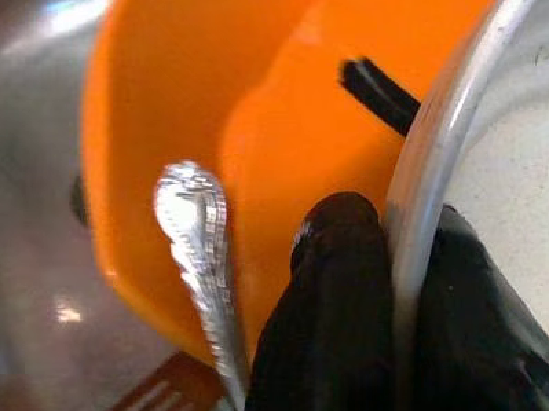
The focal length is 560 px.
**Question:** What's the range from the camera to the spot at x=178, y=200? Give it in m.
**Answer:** 0.156 m.

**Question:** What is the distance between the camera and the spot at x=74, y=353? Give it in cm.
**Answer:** 20.1 cm.

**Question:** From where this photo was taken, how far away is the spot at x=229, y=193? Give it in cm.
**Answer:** 18.6 cm.

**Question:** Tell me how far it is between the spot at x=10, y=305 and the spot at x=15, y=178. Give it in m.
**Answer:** 0.057 m.

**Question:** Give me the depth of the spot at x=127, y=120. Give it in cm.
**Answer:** 17.1 cm.

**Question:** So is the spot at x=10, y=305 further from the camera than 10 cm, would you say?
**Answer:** Yes.

